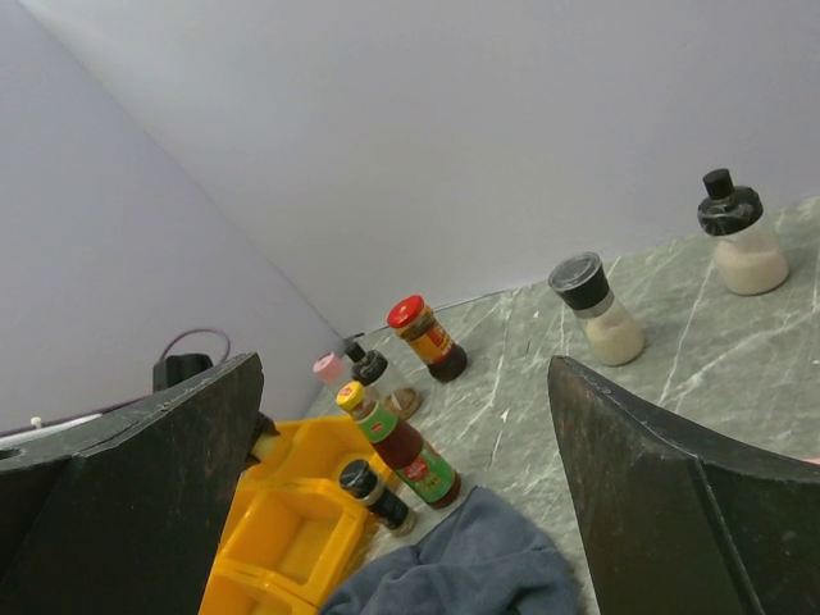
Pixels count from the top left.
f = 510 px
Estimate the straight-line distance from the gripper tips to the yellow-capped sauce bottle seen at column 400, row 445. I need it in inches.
approx. 17.0 in
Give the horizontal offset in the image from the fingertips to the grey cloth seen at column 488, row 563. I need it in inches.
right: 2.8 in
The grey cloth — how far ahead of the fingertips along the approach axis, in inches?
approx. 1.4 in
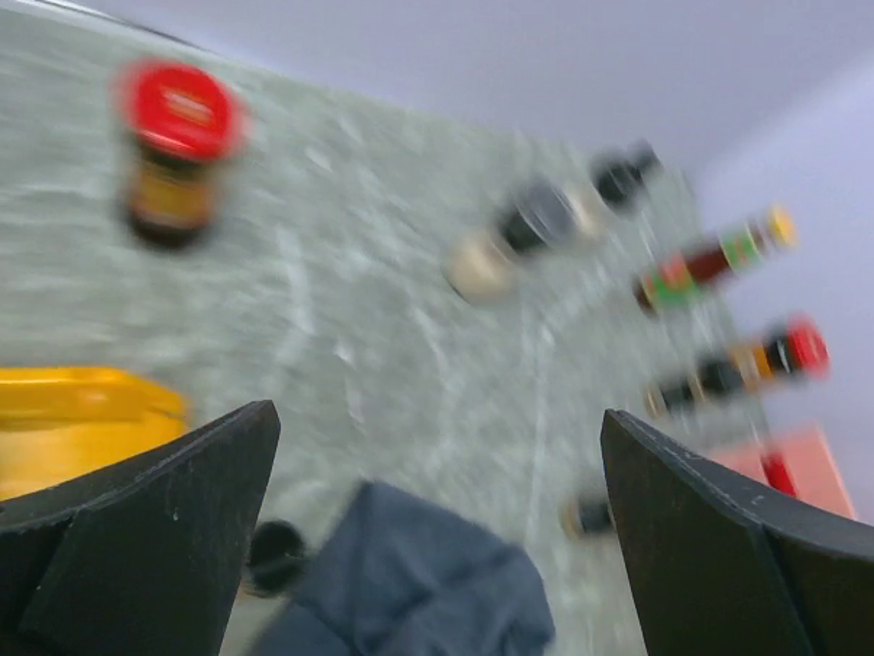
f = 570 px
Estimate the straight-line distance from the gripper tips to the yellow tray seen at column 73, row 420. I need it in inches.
approx. 12.7 in
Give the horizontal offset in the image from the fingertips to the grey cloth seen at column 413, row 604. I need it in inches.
left: 1.2 in
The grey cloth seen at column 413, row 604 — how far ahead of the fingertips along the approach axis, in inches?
approx. 1.7 in
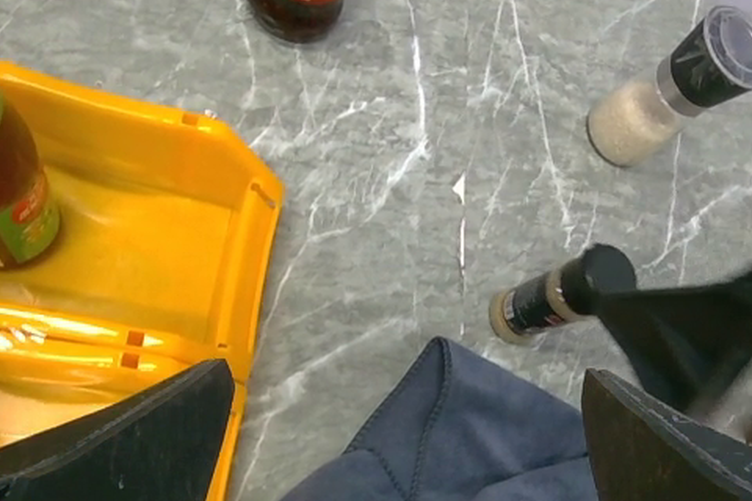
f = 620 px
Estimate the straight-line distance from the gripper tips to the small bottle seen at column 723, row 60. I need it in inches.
approx. 14.5 in
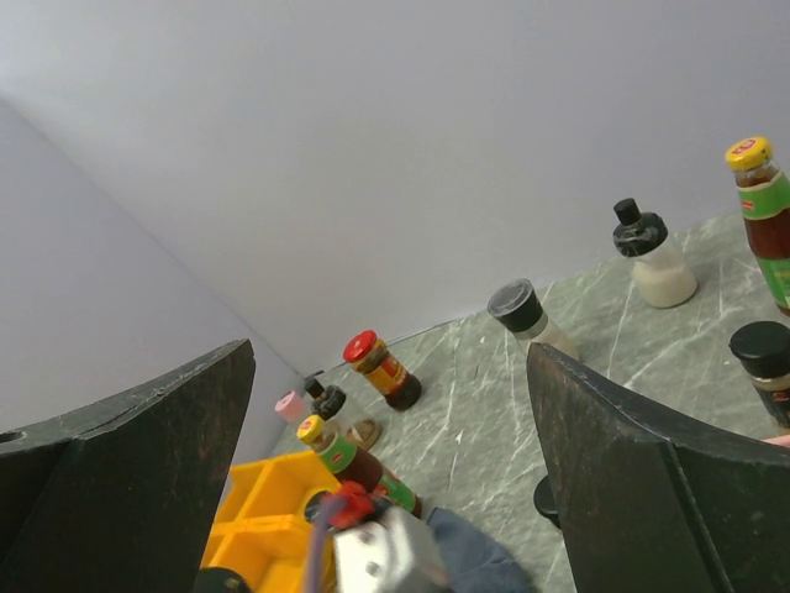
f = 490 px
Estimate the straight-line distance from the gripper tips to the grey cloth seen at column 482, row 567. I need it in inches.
approx. 15.8 in
